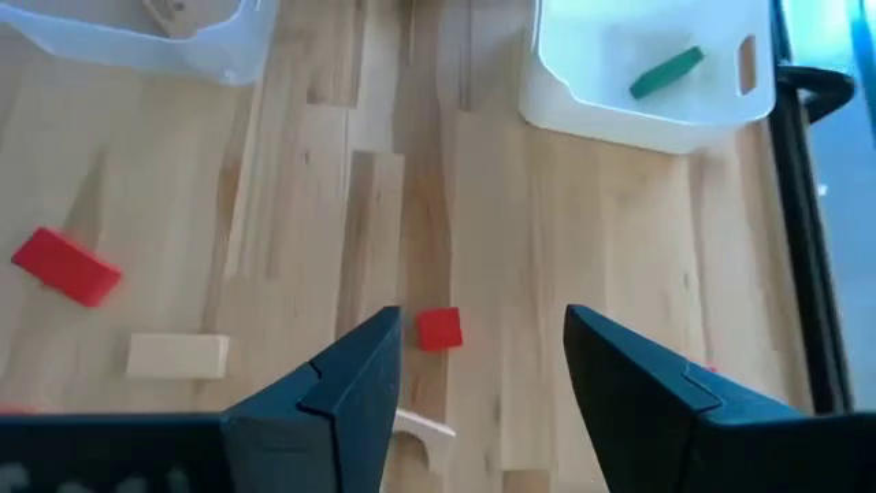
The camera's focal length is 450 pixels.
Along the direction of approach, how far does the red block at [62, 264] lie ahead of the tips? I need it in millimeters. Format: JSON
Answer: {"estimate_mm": 190}
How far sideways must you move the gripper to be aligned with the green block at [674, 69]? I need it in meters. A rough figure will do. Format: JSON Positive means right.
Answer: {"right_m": 0.20}
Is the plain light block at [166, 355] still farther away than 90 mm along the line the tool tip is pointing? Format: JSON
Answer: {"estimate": true}
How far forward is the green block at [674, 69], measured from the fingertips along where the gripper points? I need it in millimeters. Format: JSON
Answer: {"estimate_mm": 351}
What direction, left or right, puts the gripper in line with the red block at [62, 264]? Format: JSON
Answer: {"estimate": "left"}
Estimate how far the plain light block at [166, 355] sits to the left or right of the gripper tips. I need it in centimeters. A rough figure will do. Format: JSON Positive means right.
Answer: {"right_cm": -21}
